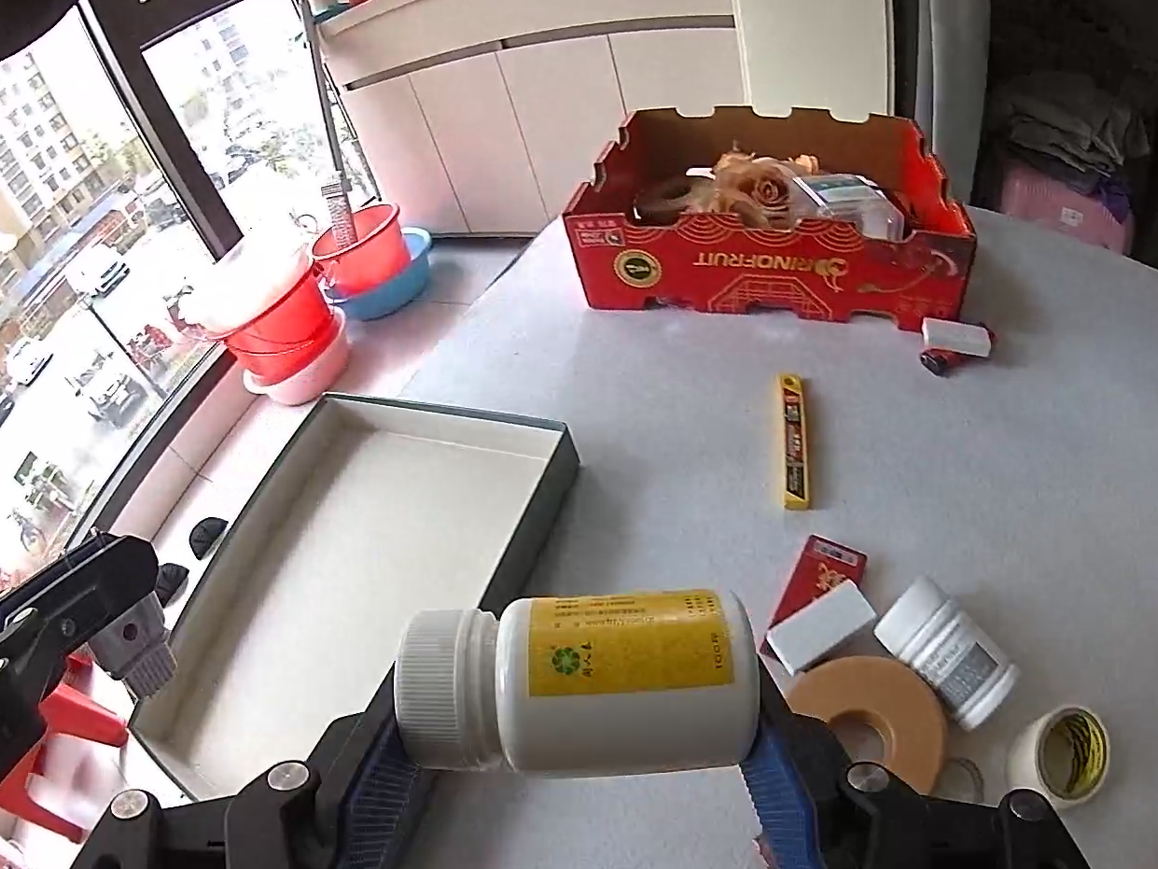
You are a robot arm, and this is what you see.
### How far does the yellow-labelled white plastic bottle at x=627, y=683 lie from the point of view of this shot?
3.5 in

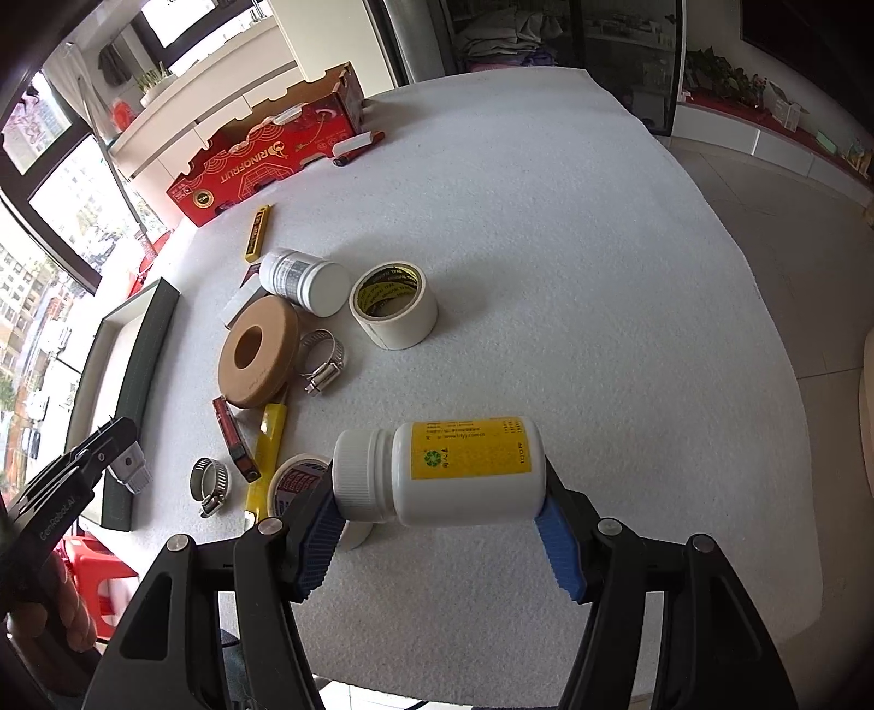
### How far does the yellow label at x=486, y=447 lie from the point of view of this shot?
3.6 in

